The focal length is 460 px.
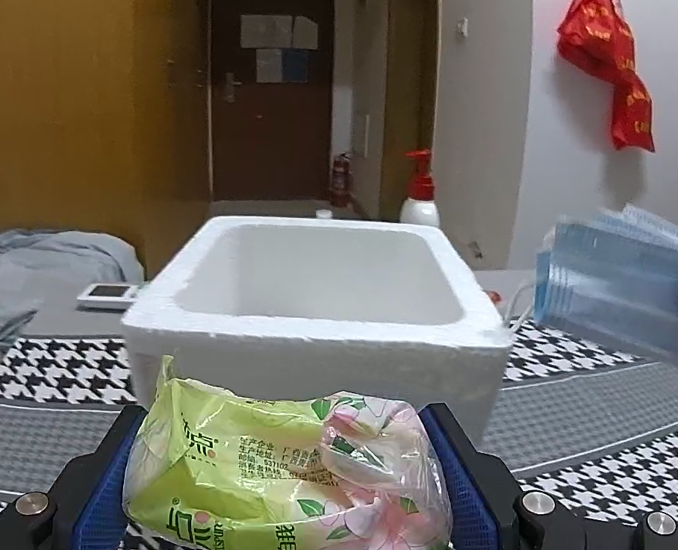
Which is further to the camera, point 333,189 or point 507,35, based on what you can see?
point 333,189

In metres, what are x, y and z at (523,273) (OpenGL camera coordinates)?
(0.301, 0.004, -0.708)

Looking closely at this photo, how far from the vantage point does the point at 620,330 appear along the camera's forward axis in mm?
163

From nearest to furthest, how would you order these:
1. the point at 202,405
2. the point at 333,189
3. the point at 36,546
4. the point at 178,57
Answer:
the point at 36,546 → the point at 202,405 → the point at 178,57 → the point at 333,189

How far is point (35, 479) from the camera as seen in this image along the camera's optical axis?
26.7 cm

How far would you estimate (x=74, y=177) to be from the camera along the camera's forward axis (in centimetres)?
130.6

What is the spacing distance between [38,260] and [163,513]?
1430mm

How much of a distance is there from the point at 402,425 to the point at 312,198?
406.9 cm

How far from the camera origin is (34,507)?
64mm

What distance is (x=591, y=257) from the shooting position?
6.51 inches

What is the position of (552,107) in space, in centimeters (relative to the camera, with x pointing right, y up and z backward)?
(74.5, 57.3, -138.9)

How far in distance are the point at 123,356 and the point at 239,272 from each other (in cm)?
19.6

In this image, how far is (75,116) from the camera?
1.229 meters

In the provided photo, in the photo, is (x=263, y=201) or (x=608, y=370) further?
(x=263, y=201)

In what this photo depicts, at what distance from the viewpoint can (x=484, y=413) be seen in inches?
7.87

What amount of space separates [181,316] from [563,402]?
1.245ft

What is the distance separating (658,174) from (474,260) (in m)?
0.920

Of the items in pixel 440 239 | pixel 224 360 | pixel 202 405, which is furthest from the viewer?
pixel 440 239

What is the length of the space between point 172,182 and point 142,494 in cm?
214.7

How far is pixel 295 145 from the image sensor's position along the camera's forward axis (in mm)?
3884

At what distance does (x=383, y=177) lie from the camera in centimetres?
300.4

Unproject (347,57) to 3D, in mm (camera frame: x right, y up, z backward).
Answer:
(114, 1874, -3656)

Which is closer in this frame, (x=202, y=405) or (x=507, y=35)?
(x=202, y=405)
